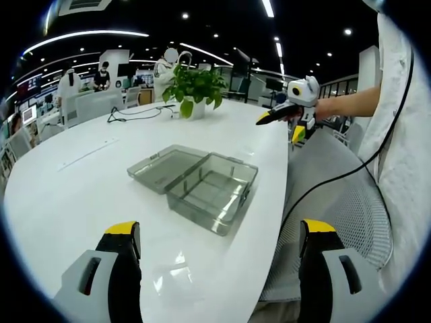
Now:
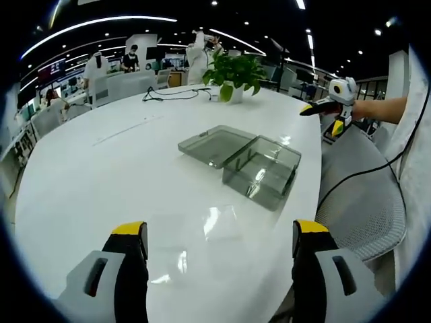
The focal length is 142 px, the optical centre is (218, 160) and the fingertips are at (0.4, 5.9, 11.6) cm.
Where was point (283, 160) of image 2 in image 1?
[238, 177]
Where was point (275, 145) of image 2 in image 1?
[228, 161]
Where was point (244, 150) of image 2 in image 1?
[192, 171]
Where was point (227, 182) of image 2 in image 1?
[174, 208]
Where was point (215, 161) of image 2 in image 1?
[160, 186]
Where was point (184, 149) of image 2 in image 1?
[132, 174]
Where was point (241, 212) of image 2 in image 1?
[188, 240]
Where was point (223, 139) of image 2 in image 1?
[175, 160]
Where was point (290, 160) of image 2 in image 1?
[245, 176]
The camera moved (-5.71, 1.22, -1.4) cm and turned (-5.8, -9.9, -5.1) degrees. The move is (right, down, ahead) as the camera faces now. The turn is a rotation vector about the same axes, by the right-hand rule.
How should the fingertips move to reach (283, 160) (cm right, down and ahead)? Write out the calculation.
Match in image 1: (238, 177)
Lens distortion: too large to triangulate
Estimated depth ≈ 31.8 cm
Right of the camera ≈ 15.5 cm
Down from the camera ≈ -0.1 cm
From the fingertips = (right, down, depth) − fingertips = (15.5, -0.1, 31.8) − (0.4, 5.9, 11.6) = (15.1, -6.0, 20.2) cm
Between the fingers? no
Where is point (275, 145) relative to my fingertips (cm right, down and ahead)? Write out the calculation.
Match in image 1: (228, 161)
Lens distortion: too large to triangulate
Estimated depth ≈ 31.7 cm
Right of the camera ≈ 13.3 cm
Down from the camera ≈ -3.7 cm
From the fingertips = (right, down, depth) − fingertips = (13.3, -3.7, 31.7) − (0.4, 5.9, 11.6) = (12.9, -9.6, 20.1) cm
Between the fingers? no
